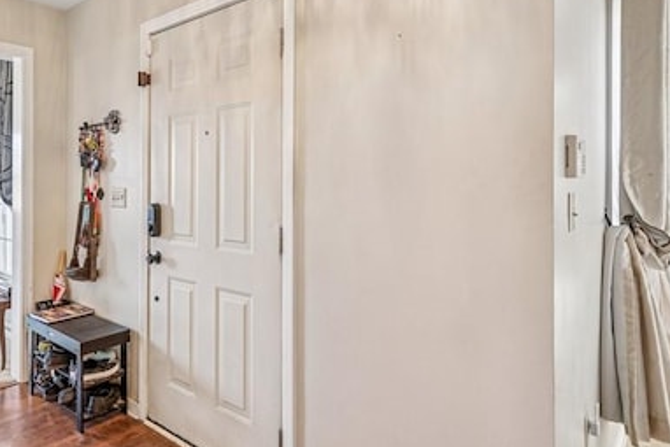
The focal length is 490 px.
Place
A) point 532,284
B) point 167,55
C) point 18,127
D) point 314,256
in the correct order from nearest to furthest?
point 532,284 < point 314,256 < point 167,55 < point 18,127

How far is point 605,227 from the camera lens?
2225mm

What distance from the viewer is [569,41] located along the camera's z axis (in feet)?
5.08

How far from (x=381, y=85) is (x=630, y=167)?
113 centimetres

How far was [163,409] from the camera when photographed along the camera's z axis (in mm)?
2531

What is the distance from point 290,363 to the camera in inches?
78.0

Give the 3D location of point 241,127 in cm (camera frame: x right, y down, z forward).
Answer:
(-43, -43, 210)

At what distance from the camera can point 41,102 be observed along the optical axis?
9.48 ft

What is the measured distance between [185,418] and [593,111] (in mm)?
2231

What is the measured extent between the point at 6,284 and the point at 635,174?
13.8ft

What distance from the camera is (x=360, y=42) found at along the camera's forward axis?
5.63 feet

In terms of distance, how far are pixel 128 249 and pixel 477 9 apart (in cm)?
211

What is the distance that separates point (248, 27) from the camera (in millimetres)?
2037

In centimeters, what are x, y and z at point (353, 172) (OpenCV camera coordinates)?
(5, -19, 177)

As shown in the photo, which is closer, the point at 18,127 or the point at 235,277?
the point at 235,277

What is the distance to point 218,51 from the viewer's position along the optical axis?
214cm

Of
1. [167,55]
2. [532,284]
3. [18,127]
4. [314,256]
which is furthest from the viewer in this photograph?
[18,127]

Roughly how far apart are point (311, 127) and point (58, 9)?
2.33m

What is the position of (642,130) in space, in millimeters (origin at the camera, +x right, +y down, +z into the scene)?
(1157, -374, 2107)

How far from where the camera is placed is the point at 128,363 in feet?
8.86

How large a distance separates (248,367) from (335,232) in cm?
78

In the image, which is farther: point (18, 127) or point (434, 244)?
point (18, 127)

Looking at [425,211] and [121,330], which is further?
[121,330]
